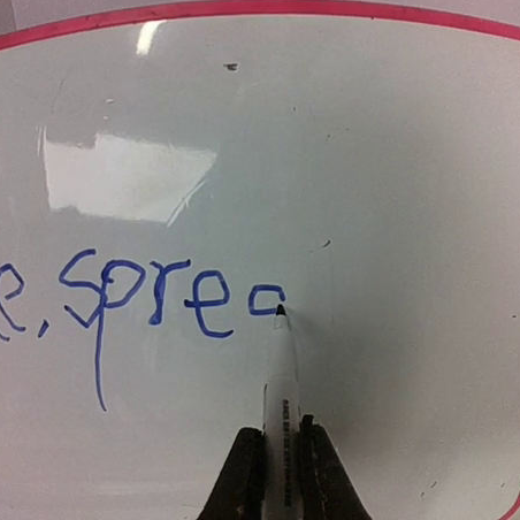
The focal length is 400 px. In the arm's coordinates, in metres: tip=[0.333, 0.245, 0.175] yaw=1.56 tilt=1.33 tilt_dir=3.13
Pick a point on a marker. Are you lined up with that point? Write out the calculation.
Marker: pixel (281, 415)
Spot straight below the gripper: (287, 443)
Offset right in the picture ≈ -0.001 m
Offset up in the picture ≈ 0.006 m
Picture right, in the arm's axes = (cos(yaw), sin(yaw)) = (cos(1.56), sin(1.56)) = (0.011, 1.000)
Picture up, in the arm's axes = (-sin(yaw), cos(yaw)) = (-1.000, 0.011)
Move = offset right * picture right + offset up * picture up = -0.001 * (0.011, 1.000) + 0.006 * (-1.000, 0.011) = (-0.006, -0.001) m
New position = tip + move = (0.333, 0.245) + (-0.006, -0.001) = (0.327, 0.244) m
Length of the move = sqrt((-0.006)^2 + (-0.001)^2) = 0.006 m
Lined up (within 0.02 m)? 0.006 < 0.02, so yes
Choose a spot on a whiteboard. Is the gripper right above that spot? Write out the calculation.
Whiteboard: pixel (375, 168)
Spot straight below the gripper: (287, 443)
Offset right in the picture ≈ 0.031 m
Offset up in the picture ≈ 0.079 m
Picture right, in the arm's axes = (cos(yaw), sin(yaw)) = (cos(1.56), sin(1.56)) = (0.011, 1.000)
Picture up, in the arm's axes = (-sin(yaw), cos(yaw)) = (-1.000, 0.011)
Move = offset right * picture right + offset up * picture up = 0.031 * (0.011, 1.000) + 0.079 * (-1.000, 0.011) = (-0.079, 0.032) m
New position = tip + move = (0.333, 0.245) + (-0.079, 0.032) = (0.254, 0.277) m
Length of the move = sqrt((-0.079)^2 + 0.032^2) = 0.085 m
Lined up (within 0.02 m)? 0.085 >= 0.02, so no
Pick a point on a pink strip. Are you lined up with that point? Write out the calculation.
Pink strip: pixel (239, 7)
Spot straight below the gripper: (287, 443)
Offset right in the picture ≈ -0.016 m
Offset up in the picture ≈ 0.104 m
Picture right, in the arm's axes = (cos(yaw), sin(yaw)) = (cos(1.56), sin(1.56)) = (0.011, 1.000)
Picture up, in the arm's axes = (-sin(yaw), cos(yaw)) = (-1.000, 0.011)
Move = offset right * picture right + offset up * picture up = -0.016 * (0.011, 1.000) + 0.104 * (-1.000, 0.011) = (-0.104, -0.015) m
New position = tip + move = (0.333, 0.245) + (-0.104, -0.015) = (0.229, 0.230) m
Length of the move = sqrt((-0.104)^2 + (-0.015)^2) = 0.105 m
Lined up (within 0.02 m)? 0.105 >= 0.02, so no
